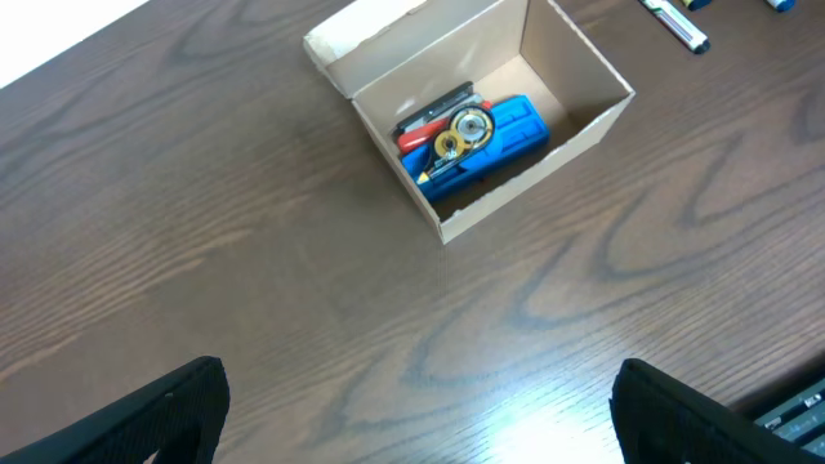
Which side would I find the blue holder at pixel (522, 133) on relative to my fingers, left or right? right
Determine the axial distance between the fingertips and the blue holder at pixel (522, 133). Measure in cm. 34.7 cm
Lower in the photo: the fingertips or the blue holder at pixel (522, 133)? the fingertips
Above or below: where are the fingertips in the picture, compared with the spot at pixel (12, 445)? above
